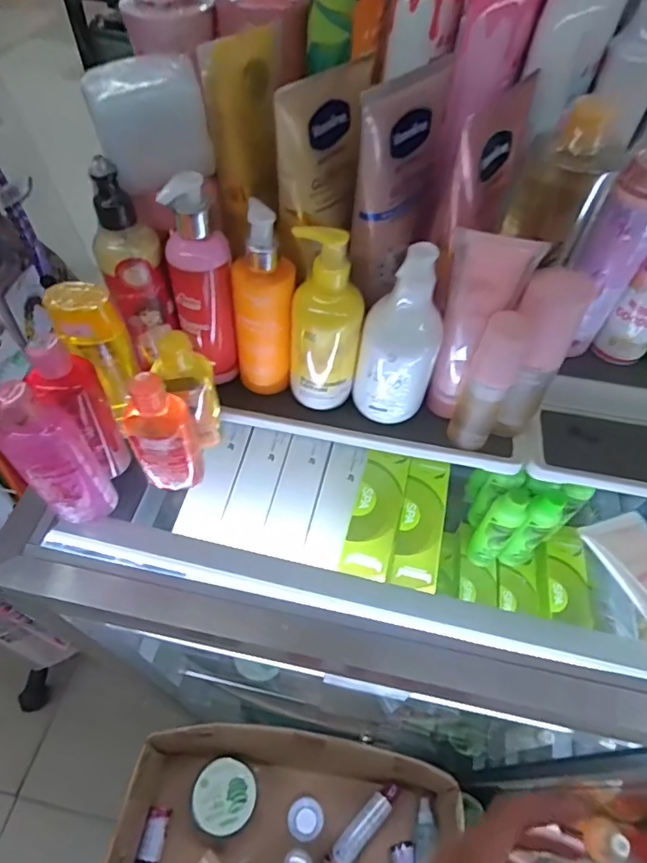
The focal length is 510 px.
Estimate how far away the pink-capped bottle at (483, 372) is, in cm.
40.4
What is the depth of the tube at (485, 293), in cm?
39.8
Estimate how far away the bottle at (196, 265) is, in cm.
40.9
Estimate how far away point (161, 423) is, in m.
0.377
